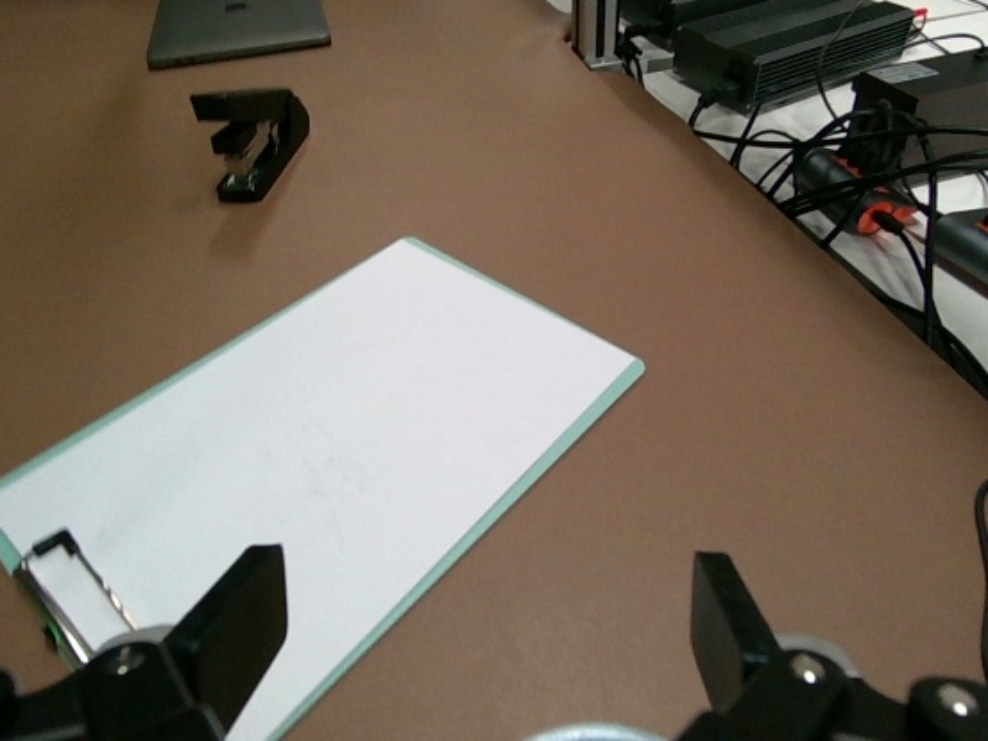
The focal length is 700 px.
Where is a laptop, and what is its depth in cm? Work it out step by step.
Position in the image: (247, 15)
Edge pixels: (153, 28), (321, 4)
Size in pixels = sqrt((321 - 153)^2 + (28 - 4)^2) = 170 px
Physical size: about 21.2 cm
Depth = focal length * physical size / size in pixels = 700 * 21.2 / 170 = 87.3 cm
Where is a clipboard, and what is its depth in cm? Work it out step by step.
Position in the image: (364, 432)
Edge pixels: (95, 648), (473, 271)
Size in pixels = sqrt((473 - 95)^2 + (648 - 271)^2) = 534 px
Physical size: about 30.1 cm
Depth = focal length * physical size / size in pixels = 700 * 30.1 / 534 = 39.5 cm
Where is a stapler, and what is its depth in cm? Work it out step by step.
Position in the image: (264, 133)
Edge pixels: (244, 90), (271, 184)
Size in pixels = sqrt((271 - 244)^2 + (184 - 90)^2) = 98 px
Physical size: about 8.0 cm
Depth = focal length * physical size / size in pixels = 700 * 8.0 / 98 = 57.1 cm
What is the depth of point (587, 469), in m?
0.369
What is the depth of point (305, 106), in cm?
71.6
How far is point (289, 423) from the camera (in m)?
0.394
